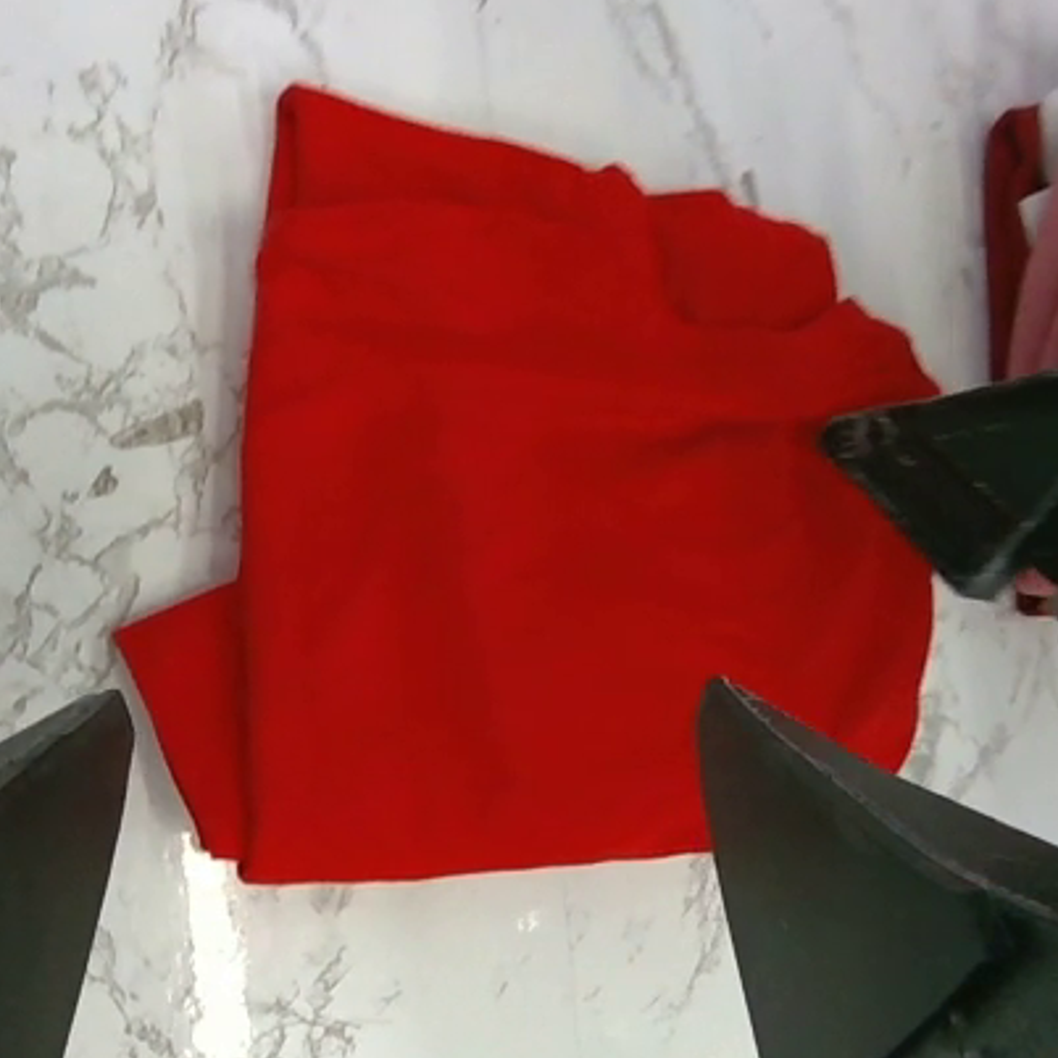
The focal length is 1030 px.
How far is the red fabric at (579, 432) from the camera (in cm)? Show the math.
Real size ~ 21.7 cm
Edge pixels: (467, 870), (641, 192)
Apparent size = sqrt((641 - 467)**2 + (870 - 192)**2) = 700 px
Depth = focal length * real size / apparent size = 1030 * 21.7 / 700 = 31.9 cm
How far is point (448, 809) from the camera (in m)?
0.28
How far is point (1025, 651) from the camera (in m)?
0.45
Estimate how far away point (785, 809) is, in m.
0.12
